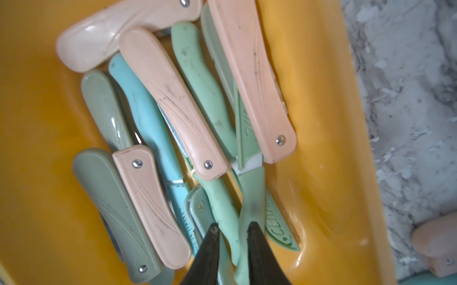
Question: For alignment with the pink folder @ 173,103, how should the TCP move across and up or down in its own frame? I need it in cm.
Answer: Move the gripper 3.5 centimetres left and 6.4 centimetres up.

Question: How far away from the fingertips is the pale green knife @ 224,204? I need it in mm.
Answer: 19 millimetres in a straight line.

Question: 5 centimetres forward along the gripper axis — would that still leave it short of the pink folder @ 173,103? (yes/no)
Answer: no

